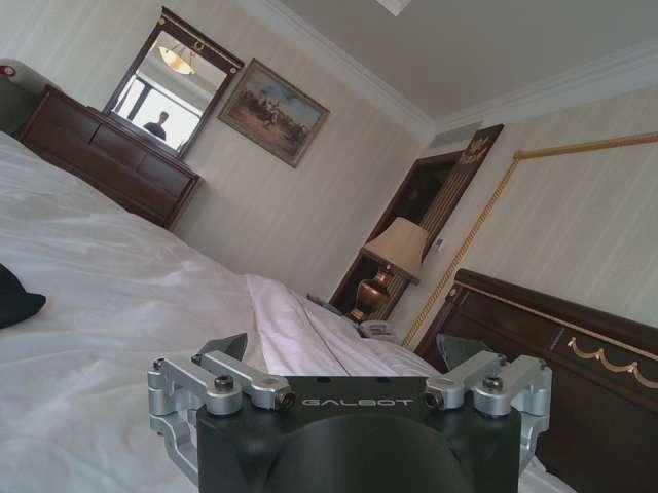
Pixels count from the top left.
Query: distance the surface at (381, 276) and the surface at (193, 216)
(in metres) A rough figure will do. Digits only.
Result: 1.8
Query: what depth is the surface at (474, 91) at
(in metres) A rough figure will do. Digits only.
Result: 3.1
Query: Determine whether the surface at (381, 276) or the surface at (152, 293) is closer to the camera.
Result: surface at (152, 293)
